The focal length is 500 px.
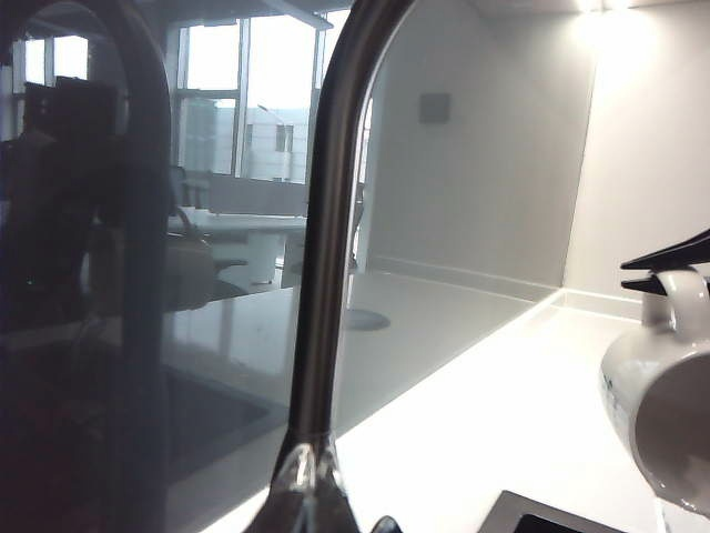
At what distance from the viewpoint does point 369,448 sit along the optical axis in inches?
18.82

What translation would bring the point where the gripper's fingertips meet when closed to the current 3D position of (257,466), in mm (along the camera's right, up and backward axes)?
(-67, -105, -269)

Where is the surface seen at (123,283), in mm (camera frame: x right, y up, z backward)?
(-119, -8, -250)

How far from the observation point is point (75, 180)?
0.727 ft

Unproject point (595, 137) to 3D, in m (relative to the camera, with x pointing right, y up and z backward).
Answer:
(0.537, 0.305, -1.180)

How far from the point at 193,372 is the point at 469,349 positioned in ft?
1.731

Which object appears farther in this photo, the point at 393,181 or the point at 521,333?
the point at 521,333

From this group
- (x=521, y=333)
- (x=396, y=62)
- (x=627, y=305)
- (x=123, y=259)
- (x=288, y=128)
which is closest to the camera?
(x=123, y=259)

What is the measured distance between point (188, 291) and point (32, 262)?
0.084m

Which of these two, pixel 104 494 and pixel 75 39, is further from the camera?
pixel 104 494

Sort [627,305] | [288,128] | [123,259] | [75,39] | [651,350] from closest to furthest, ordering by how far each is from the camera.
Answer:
[75,39] < [123,259] < [651,350] < [288,128] < [627,305]

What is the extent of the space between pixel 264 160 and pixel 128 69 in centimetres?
10.0

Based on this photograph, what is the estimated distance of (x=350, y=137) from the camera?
0.774ft

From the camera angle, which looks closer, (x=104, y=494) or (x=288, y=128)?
(x=104, y=494)

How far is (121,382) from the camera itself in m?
0.258

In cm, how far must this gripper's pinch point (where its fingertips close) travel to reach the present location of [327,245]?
15.5

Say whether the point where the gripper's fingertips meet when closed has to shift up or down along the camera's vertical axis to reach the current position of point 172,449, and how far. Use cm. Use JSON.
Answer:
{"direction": "down", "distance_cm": 6.7}

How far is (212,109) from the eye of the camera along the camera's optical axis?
0.278 meters

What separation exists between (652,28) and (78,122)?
1.239 meters

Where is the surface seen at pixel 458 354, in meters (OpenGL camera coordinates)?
(0.134, -0.124, -0.717)

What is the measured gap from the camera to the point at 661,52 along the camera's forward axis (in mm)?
1091

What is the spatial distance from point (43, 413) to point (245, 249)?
5.43 inches

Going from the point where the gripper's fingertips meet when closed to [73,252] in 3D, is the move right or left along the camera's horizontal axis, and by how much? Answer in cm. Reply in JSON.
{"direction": "left", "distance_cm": 12.1}

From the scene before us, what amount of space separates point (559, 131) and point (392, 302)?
0.645 m

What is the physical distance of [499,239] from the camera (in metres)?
0.791

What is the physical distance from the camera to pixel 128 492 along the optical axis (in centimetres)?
27.1

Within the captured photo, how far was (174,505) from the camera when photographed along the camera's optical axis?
0.987 feet
